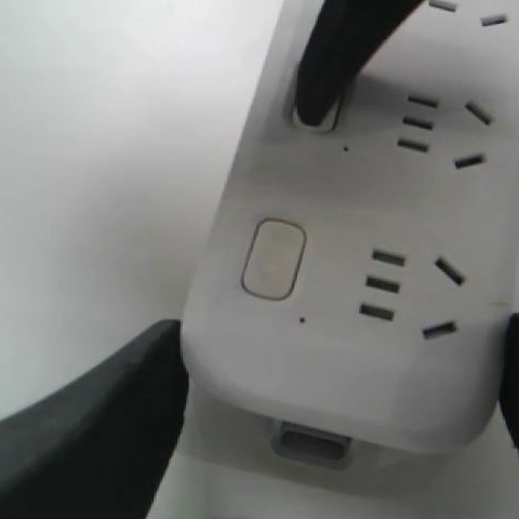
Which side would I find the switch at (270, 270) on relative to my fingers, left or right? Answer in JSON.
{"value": "left"}
